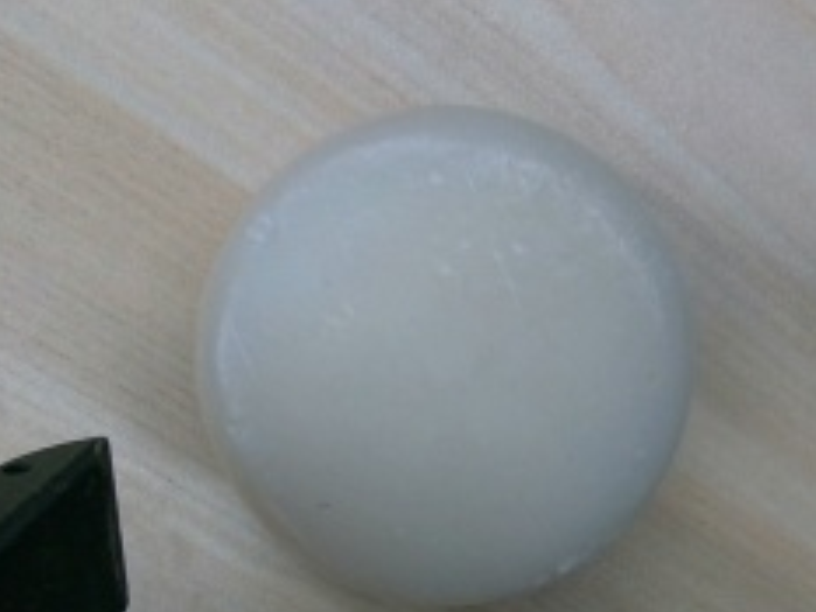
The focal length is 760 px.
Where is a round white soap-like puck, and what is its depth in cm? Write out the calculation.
Location: (450, 354)
Endpoints: (276, 178), (625, 527)
Apparent size = √((625 − 276)² + (527 − 178)²) = 494 px
Actual size ≈ 6.4 cm
Depth = focal length × actual size ÷ apparent size = 760 × 6.4 ÷ 494 = 9.8 cm
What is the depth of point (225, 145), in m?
0.123
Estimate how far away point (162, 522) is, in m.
0.131
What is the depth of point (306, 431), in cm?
9.5
